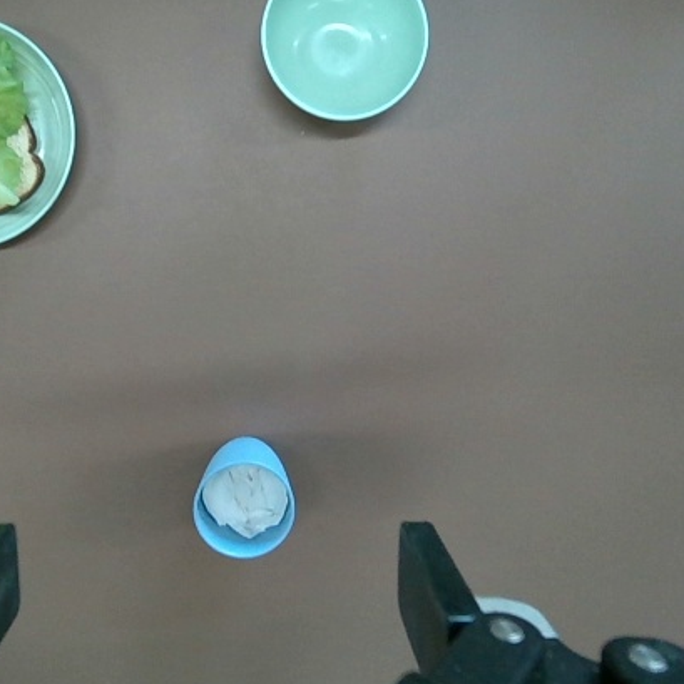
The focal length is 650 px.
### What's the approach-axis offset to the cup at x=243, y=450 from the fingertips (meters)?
About 0.367m.

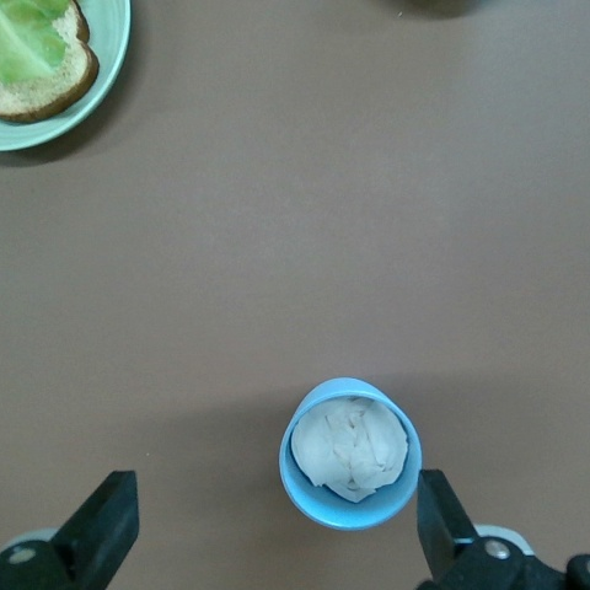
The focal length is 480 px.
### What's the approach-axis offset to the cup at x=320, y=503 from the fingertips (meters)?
About 0.110m.

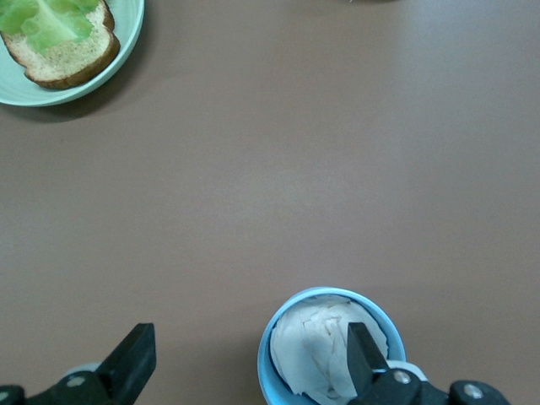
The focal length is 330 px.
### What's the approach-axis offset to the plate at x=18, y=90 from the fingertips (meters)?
About 0.164m.

